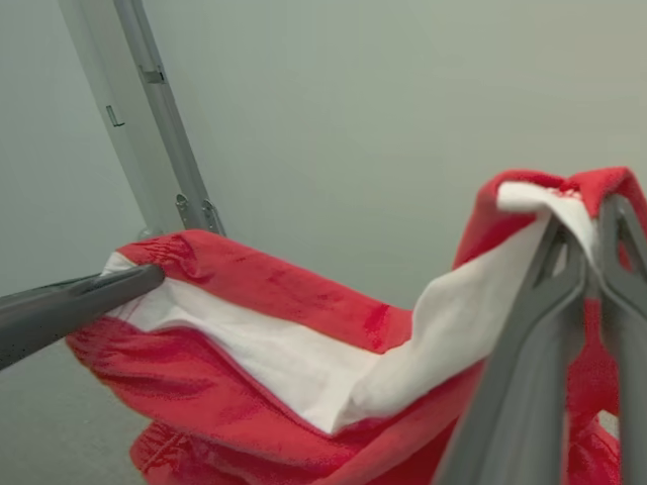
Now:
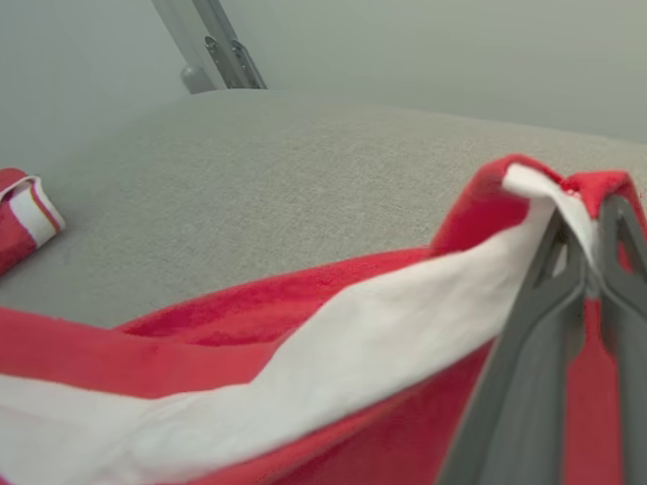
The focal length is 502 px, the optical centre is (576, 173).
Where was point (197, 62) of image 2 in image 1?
[158, 223]
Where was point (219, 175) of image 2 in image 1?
[100, 416]
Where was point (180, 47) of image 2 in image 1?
[142, 210]
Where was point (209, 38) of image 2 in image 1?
[181, 196]
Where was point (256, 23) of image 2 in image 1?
[230, 186]
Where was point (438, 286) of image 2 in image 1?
moved
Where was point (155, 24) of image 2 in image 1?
[119, 186]
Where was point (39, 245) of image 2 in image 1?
out of view
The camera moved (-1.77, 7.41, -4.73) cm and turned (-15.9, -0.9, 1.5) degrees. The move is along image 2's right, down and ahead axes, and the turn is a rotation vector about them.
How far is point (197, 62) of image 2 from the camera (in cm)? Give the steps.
In image 1: (158, 223)
Lens distortion: too large to triangulate
Estimated depth ≈ 92.6 cm
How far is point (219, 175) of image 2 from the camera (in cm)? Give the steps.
In image 1: (100, 416)
Lens distortion: too large to triangulate
Estimated depth ≈ 40.6 cm
